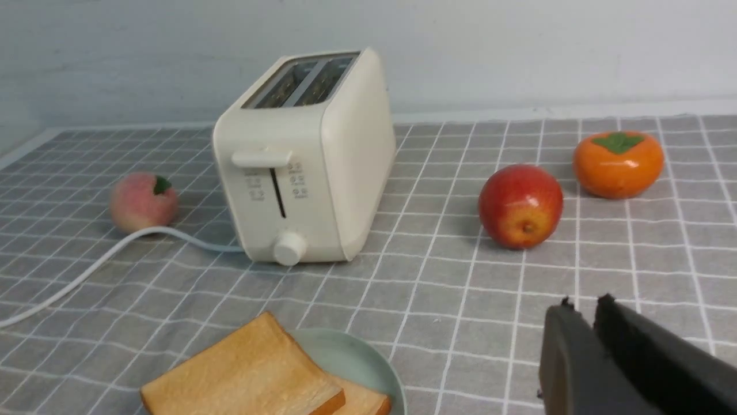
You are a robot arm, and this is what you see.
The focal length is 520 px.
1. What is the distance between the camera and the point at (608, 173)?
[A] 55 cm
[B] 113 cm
A
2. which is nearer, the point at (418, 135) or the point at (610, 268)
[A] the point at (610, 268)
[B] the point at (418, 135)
A
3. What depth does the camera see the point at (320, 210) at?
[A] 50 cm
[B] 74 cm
A
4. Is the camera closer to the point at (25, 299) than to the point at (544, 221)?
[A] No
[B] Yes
A
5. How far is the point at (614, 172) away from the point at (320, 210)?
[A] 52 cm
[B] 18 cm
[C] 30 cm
C
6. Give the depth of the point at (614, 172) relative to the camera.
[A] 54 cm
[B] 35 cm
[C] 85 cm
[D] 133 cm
A
